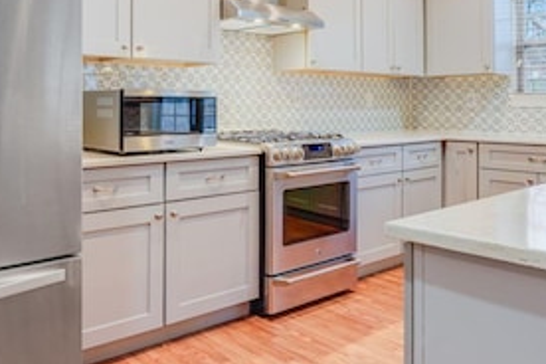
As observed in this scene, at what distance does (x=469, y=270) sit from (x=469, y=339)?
0.13m

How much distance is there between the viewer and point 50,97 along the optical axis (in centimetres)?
164

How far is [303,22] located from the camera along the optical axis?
345cm

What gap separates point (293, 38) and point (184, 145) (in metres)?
1.53

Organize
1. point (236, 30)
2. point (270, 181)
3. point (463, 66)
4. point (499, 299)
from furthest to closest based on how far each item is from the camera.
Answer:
1. point (463, 66)
2. point (236, 30)
3. point (270, 181)
4. point (499, 299)

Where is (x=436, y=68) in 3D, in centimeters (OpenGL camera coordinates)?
(134, 100, -475)

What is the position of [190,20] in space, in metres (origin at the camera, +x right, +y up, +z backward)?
(-0.48, 0.93, -2.89)

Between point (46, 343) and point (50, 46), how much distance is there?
3.23 feet

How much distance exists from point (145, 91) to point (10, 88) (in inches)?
37.0

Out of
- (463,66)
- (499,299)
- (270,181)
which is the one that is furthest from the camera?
(463,66)

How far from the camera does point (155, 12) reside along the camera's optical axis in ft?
8.90

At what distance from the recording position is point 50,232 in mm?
1699

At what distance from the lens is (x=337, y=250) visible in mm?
3464

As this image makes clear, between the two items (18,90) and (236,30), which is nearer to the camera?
(18,90)

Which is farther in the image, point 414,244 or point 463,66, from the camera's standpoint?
point 463,66

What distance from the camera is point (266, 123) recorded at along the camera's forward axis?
3.92 m

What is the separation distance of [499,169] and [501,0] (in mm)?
1389

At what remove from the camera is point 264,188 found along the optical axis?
120 inches

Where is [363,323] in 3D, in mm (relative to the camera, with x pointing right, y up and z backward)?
(448, -742, -3158)

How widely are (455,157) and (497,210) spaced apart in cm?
318

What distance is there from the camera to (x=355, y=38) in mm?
4069

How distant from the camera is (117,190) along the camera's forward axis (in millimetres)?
2355

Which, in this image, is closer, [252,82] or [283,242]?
[283,242]
